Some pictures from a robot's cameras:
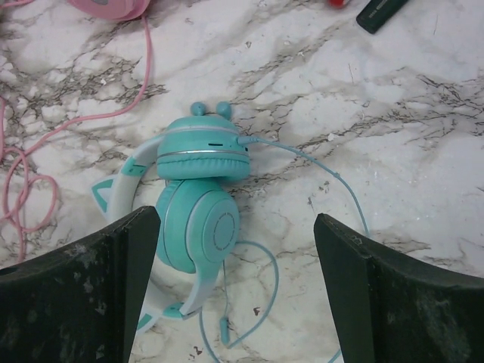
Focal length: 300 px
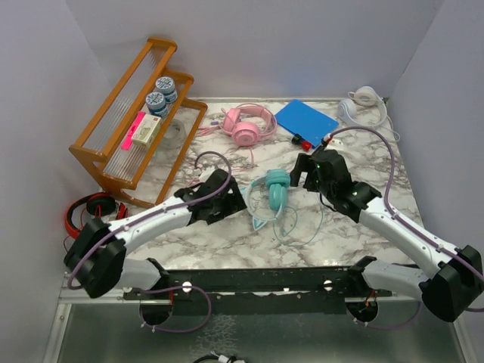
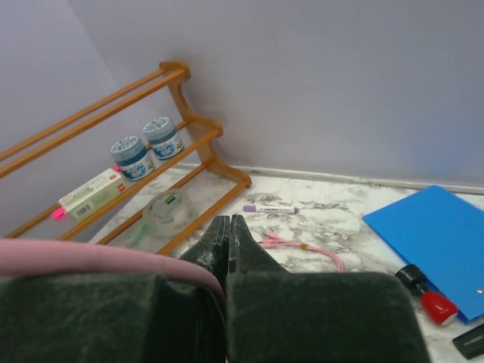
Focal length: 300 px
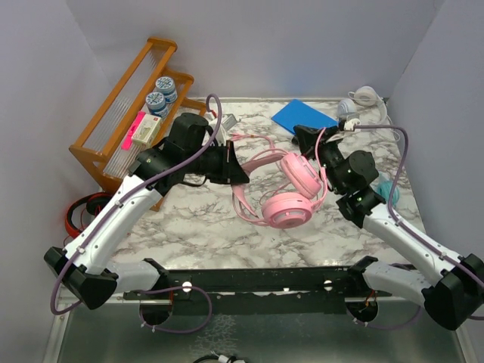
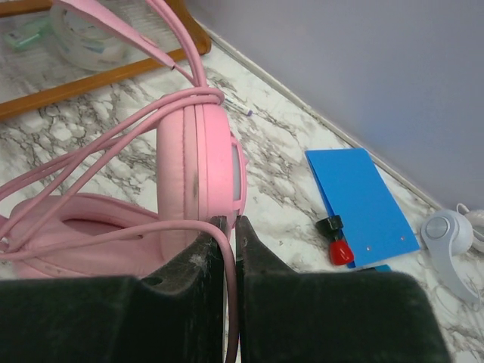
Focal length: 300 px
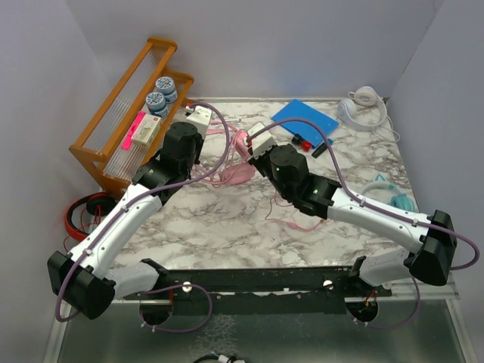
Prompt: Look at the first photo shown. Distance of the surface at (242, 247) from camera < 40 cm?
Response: yep

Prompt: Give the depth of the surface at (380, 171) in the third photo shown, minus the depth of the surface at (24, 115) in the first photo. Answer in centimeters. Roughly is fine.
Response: 22

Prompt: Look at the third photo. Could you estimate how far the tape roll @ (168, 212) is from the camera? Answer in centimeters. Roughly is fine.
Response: 66

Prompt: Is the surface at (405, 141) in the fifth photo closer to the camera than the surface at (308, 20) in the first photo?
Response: nope

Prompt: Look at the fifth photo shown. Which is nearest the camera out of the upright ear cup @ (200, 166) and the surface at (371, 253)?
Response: upright ear cup @ (200, 166)

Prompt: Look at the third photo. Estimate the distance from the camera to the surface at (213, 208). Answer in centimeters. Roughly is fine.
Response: 67

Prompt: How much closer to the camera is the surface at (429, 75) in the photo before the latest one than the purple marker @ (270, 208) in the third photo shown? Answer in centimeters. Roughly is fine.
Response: 16

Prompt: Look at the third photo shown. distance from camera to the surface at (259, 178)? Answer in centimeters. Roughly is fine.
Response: 75

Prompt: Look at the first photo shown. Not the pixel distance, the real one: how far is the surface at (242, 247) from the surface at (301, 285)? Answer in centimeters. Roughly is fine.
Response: 7

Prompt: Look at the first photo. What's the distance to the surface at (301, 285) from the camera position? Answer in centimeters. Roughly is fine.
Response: 29

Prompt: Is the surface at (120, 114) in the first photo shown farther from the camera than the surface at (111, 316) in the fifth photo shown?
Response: yep

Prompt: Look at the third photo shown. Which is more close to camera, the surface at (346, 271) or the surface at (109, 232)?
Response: surface at (346, 271)

